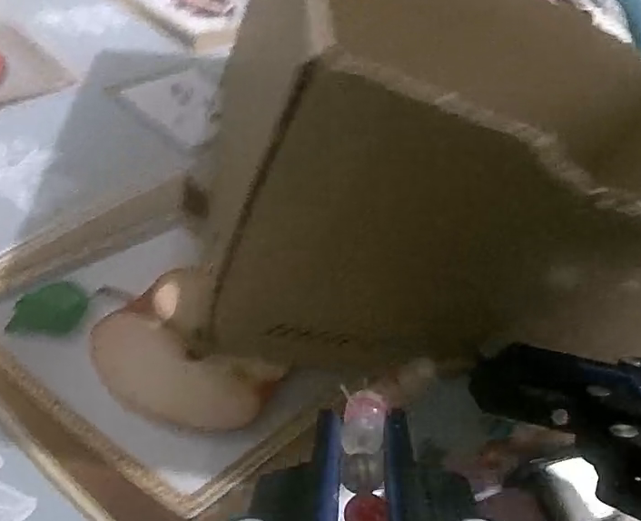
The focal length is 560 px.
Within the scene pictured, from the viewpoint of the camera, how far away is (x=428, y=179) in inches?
5.36

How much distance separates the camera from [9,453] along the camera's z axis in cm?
13.9

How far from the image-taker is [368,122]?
0.404 ft

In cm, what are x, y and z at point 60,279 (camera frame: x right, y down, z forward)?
(-9.4, 0.6, 18.6)

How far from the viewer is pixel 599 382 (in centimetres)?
14.2

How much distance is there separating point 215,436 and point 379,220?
0.284 ft

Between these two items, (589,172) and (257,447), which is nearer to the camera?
(257,447)

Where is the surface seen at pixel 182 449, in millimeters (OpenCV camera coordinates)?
(-44, 58, 163)

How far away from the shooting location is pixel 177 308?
0.20 meters

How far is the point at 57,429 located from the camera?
0.495 ft

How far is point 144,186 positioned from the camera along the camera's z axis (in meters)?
0.23

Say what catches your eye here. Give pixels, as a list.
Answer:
- bead strand (363, 430)

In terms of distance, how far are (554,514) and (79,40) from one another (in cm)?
33.7

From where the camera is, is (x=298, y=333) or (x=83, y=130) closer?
(x=298, y=333)

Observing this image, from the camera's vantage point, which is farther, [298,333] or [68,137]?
[68,137]

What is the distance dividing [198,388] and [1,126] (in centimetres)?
15.6

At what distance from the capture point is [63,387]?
161 millimetres

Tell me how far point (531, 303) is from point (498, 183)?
59mm
